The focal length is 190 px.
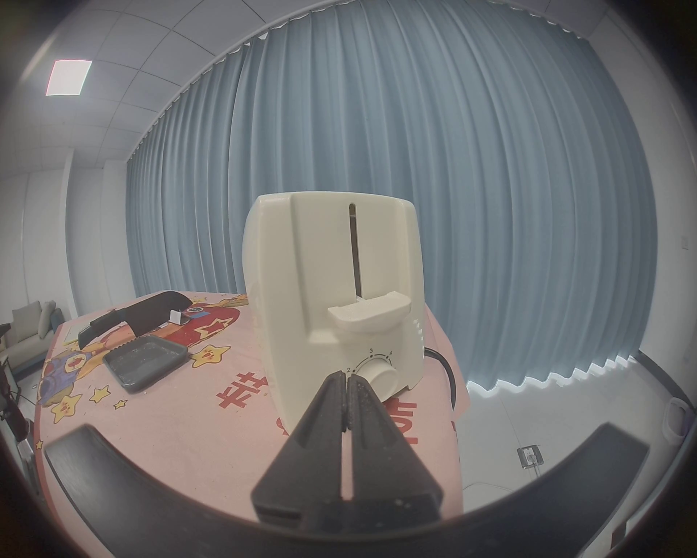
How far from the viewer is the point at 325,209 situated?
100 mm

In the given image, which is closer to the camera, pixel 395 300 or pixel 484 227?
pixel 395 300

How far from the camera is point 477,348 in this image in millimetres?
872

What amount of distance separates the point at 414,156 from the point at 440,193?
223mm

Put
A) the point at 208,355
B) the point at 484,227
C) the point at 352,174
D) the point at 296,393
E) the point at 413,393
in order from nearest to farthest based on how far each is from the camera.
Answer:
the point at 296,393, the point at 413,393, the point at 208,355, the point at 484,227, the point at 352,174

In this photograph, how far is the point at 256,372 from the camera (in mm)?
184

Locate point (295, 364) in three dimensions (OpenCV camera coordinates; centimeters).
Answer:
(-3.0, 5.0, 10.1)

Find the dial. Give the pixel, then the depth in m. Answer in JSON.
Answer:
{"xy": [376, 377], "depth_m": 0.107}

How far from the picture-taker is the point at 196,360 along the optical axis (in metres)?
0.199

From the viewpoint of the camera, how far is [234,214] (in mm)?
1074

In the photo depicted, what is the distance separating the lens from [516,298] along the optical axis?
72.5 cm

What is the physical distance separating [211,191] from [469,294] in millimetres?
1776

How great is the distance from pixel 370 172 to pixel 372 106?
1.276ft

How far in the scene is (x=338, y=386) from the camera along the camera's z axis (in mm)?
76

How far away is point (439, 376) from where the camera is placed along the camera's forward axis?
164 millimetres

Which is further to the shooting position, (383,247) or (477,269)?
(477,269)

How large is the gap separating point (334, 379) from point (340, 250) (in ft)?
0.219

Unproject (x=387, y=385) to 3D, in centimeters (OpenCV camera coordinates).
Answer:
(2.6, 7.1, 11.3)
